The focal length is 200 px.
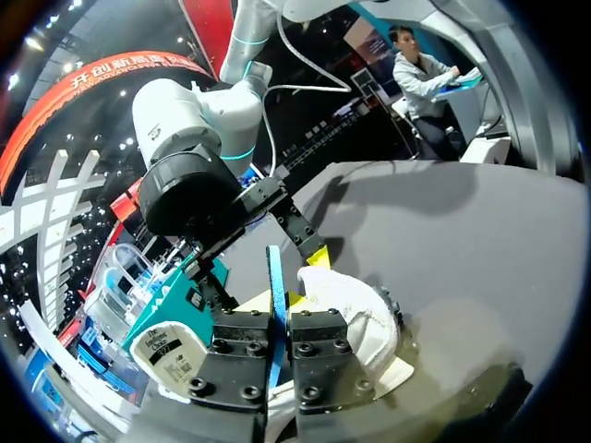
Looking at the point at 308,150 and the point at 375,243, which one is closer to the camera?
the point at 375,243

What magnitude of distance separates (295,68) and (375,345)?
277.6 centimetres

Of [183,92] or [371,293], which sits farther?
[183,92]

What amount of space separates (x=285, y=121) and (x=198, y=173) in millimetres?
2378

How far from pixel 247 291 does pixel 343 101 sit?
8.292ft

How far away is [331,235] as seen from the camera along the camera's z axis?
0.386 m

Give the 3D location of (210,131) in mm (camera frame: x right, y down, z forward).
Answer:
(-87, -99, 187)

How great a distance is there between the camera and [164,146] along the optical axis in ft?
0.521

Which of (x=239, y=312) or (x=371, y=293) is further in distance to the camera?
(x=371, y=293)

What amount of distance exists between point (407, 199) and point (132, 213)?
6.758 meters

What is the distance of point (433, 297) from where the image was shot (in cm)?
14.2

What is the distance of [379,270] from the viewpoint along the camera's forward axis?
22.6 cm

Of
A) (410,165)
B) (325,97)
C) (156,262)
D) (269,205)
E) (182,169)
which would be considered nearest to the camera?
(182,169)

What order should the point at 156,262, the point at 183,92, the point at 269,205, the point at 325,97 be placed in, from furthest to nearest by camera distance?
the point at 156,262 > the point at 325,97 > the point at 183,92 > the point at 269,205

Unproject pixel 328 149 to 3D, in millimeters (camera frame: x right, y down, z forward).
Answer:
(480, -872, 2259)

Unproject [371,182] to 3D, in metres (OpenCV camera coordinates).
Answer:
(0.203, -0.095, 0.445)

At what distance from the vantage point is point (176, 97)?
184mm

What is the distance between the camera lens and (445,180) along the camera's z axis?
0.796 feet

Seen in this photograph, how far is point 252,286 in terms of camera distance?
452 millimetres

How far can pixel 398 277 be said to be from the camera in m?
0.197

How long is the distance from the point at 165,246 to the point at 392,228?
6.314 meters

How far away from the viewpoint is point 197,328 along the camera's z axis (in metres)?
0.347

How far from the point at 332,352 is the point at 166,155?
0.215 m
